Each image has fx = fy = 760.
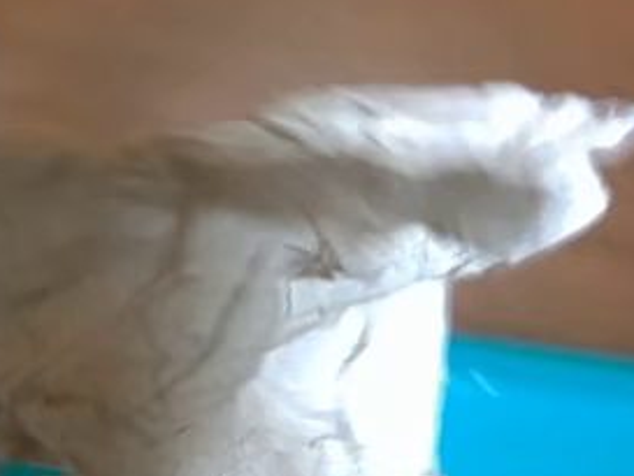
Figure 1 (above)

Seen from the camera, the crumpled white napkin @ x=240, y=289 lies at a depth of 27.5 cm.
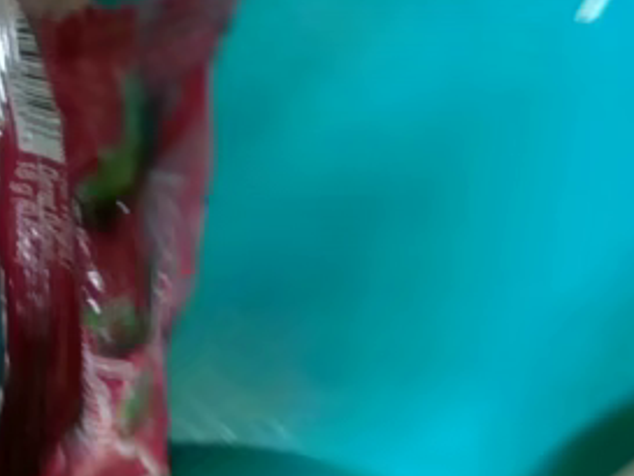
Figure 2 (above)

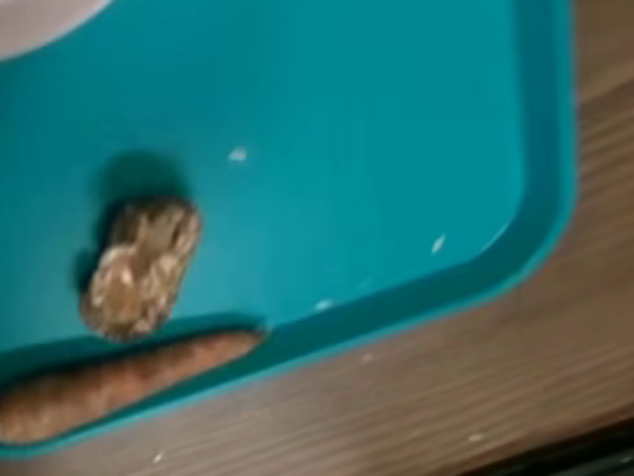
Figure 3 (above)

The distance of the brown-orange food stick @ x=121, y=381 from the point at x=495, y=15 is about 21.3 cm.
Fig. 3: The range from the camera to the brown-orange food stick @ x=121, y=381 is 31.0 cm.
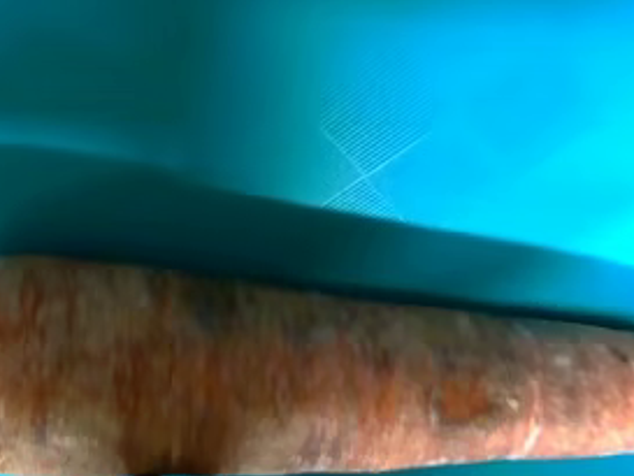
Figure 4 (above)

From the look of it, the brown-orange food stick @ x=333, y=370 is 9.3 cm from the camera.
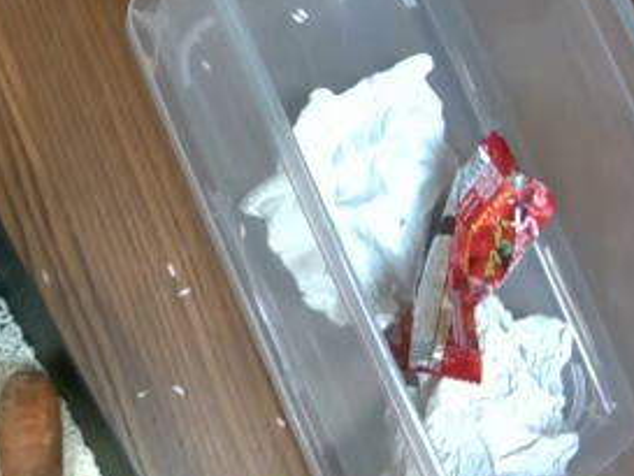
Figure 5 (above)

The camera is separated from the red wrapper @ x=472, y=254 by 38.7 cm.
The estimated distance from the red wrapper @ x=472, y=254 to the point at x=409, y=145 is 6.2 cm.
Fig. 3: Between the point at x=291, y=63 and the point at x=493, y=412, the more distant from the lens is the point at x=493, y=412.
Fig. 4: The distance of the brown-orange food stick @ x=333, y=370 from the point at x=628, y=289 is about 4.4 cm.
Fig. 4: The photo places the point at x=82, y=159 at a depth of 9.1 cm.
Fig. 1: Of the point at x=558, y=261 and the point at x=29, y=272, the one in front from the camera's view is the point at x=29, y=272.
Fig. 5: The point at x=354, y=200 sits 36.8 cm from the camera.
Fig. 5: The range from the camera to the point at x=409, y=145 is 39.1 cm.
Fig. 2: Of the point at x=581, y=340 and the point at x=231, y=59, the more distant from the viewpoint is the point at x=581, y=340.
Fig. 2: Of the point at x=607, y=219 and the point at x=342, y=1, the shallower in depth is the point at x=342, y=1.
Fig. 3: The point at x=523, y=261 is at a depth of 36.0 cm.
